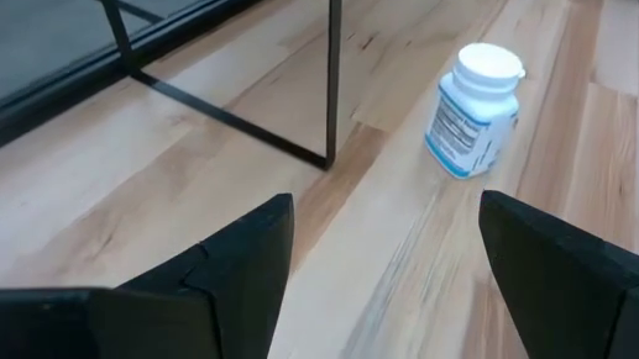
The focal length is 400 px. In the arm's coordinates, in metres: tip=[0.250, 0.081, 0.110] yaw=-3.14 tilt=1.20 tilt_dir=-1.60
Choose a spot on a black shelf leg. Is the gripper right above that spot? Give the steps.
Black shelf leg: at (335, 38)
Where the gripper would land: below the picture
Gap right in the picture ~ -0.017 m
Gap up in the picture ~ 0.130 m
Picture right, in the arm's axes = (cos(yaw), sin(yaw)) = (cos(-3.14), sin(-3.14)) = (-1.000, -0.002)
Picture up, in the arm's axes = (-sin(yaw), cos(yaw)) = (0.002, -1.000)
Move = gap right * picture right + gap up * picture up = -0.017 * (-1.000, -0.002) + 0.130 * (0.002, -1.000) = (0.017, -0.130) m
Goal = tip + move = (0.250, 0.081) + (0.017, -0.130) = (0.267, -0.049) m
Distance to move = sqrt(0.017**2 + (-0.130)**2) = 0.131 m
Lined up (within 0.02 m)? 0.131 >= 0.02, so no
